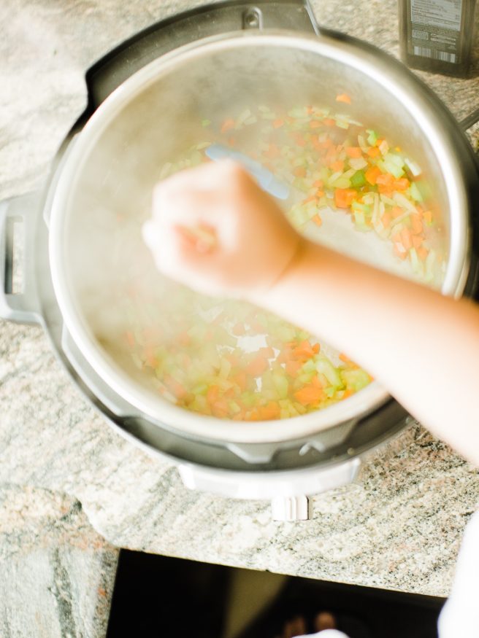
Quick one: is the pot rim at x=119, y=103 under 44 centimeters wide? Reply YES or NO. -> YES
